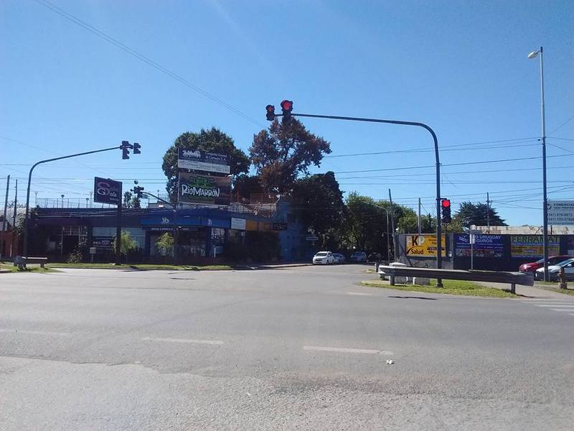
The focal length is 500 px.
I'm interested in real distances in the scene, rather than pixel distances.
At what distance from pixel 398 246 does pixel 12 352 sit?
36620 mm

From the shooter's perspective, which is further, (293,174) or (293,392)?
(293,174)

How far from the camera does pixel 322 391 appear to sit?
19.7ft

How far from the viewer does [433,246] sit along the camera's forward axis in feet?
130

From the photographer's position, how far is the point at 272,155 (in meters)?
72.0

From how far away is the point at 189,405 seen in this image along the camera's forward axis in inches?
215

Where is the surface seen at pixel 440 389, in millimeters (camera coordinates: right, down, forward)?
(1878, 2123, 6066)

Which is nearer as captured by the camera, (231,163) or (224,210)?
(224,210)

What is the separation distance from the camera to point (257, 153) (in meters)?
72.4

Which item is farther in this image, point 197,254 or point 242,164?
point 242,164

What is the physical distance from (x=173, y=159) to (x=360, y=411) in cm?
6651

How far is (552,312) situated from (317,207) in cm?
5692

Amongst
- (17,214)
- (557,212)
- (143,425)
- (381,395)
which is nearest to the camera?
(143,425)

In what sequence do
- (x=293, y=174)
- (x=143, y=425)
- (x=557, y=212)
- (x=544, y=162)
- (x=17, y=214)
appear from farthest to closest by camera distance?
(x=293, y=174), (x=17, y=214), (x=557, y=212), (x=544, y=162), (x=143, y=425)

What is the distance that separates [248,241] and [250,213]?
3.26 meters

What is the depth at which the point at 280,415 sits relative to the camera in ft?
17.0

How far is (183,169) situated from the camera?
50156mm

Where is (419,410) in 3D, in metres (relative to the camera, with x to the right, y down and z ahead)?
(1.43, 2.10, 5.37)

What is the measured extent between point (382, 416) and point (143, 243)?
156 feet

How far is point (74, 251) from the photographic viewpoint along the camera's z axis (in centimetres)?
5050

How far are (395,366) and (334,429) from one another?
99.3 inches

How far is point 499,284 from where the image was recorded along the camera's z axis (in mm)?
25766

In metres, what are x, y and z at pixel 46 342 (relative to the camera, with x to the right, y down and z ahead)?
(-4.11, 2.17, 8.52)
